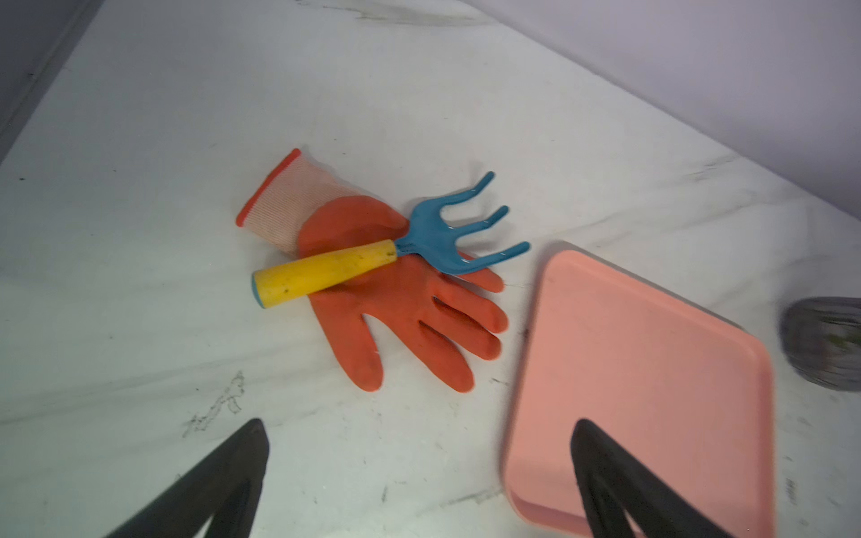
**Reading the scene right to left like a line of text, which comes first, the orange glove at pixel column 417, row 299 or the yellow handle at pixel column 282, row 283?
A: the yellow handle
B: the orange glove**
B: the orange glove

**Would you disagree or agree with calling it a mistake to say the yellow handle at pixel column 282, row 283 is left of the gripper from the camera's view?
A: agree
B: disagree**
B: disagree

